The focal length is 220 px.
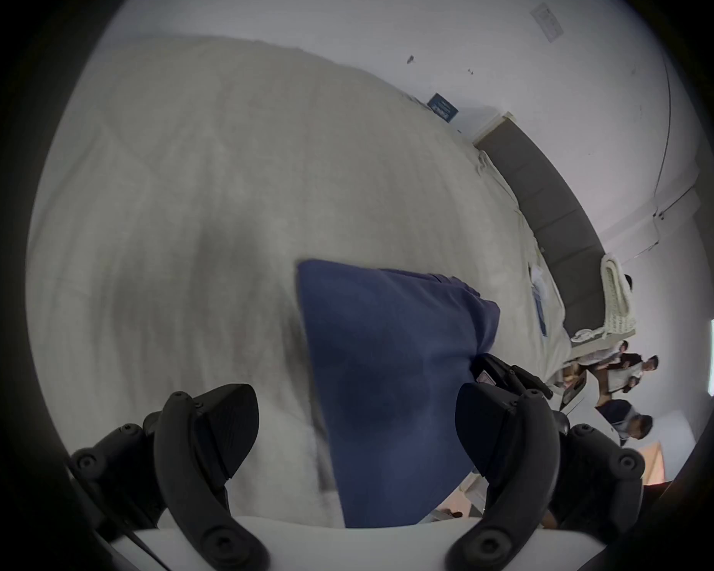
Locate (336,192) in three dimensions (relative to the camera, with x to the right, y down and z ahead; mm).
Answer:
(-21, -95, 209)

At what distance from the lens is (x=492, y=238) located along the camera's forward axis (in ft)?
1.412

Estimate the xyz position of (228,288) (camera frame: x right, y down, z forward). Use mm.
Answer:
(-82, 2, 124)

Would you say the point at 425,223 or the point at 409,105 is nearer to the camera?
the point at 425,223

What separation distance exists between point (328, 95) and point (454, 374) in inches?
18.70

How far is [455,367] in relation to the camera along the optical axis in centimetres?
17.2

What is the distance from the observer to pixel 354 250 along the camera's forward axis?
195 mm

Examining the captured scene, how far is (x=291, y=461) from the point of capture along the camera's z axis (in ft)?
0.337

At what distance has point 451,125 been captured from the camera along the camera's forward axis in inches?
36.11

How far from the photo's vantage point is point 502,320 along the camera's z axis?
0.326 m

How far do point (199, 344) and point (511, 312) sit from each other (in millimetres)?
482

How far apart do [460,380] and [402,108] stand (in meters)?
0.711

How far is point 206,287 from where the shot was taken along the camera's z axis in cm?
11.6

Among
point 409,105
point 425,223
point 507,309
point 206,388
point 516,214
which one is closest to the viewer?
point 206,388

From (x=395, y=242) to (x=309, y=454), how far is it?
0.210m

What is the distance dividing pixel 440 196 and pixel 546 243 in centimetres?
67.6

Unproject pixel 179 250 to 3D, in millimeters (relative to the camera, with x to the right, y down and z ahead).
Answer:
(-117, -23, 111)

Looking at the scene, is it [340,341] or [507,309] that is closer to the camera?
[340,341]

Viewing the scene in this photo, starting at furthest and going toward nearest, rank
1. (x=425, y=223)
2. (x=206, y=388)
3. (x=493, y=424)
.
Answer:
(x=425, y=223), (x=206, y=388), (x=493, y=424)

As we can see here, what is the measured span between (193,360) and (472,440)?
149 millimetres

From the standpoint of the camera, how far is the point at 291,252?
158 mm

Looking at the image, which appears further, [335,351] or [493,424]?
[335,351]

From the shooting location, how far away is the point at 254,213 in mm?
152
